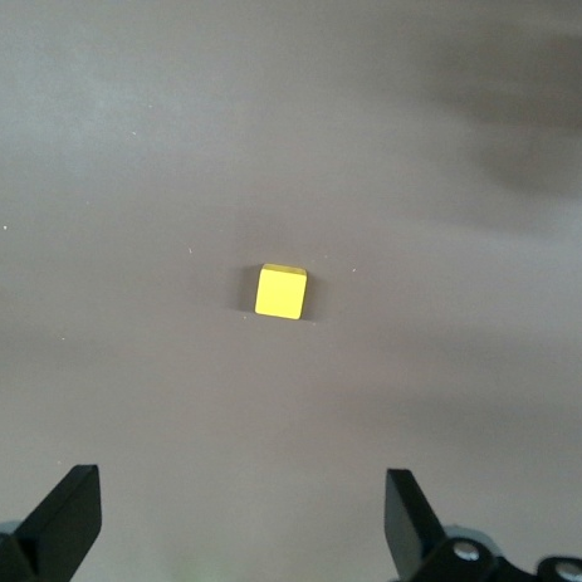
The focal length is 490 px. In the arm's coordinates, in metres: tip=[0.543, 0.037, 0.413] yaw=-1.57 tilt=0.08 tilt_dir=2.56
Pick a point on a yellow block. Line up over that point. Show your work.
Yellow block: at (280, 289)
Spot straight below the gripper: (281, 296)
Gap right in the picture ≈ -0.001 m
Gap up in the picture ≈ 0.007 m
Picture right, in the arm's axes = (cos(yaw), sin(yaw)) = (cos(-1.57), sin(-1.57)) = (0.001, -1.000)
Picture up, in the arm's axes = (-sin(yaw), cos(yaw)) = (1.000, 0.001)
Move = gap right × picture right + gap up × picture up = -0.001 × (0.001, -1.000) + 0.007 × (1.000, 0.001) = (0.007, 0.001) m
New position = tip + move = (0.543, 0.037) + (0.007, 0.001) = (0.550, 0.038) m
Distance to move = √(0.007² + 0.001²) = 0.007 m
Already lined up (within 0.02 m)? 0.007 < 0.02, so yes
